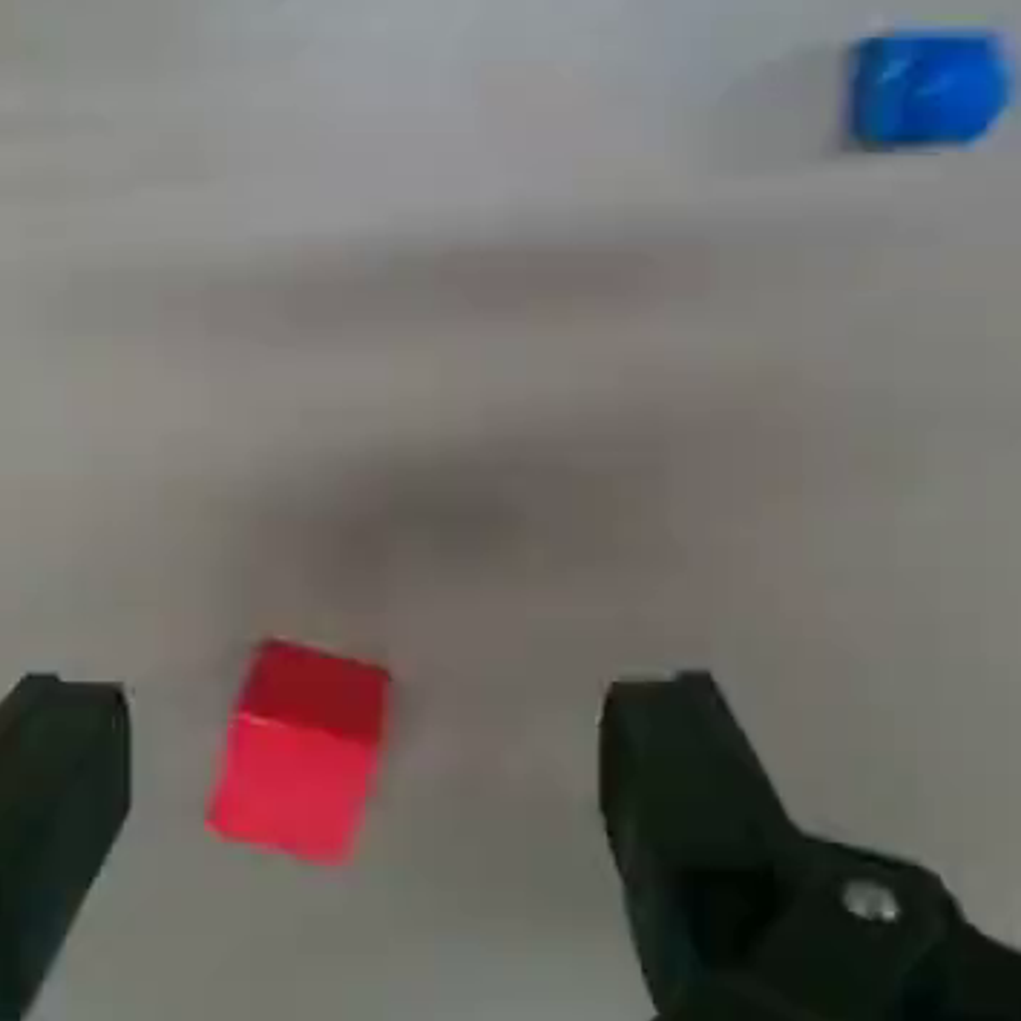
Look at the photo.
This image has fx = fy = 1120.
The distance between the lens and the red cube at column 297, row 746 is 36.2 centimeters.
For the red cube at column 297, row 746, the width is 5.1 centimeters.
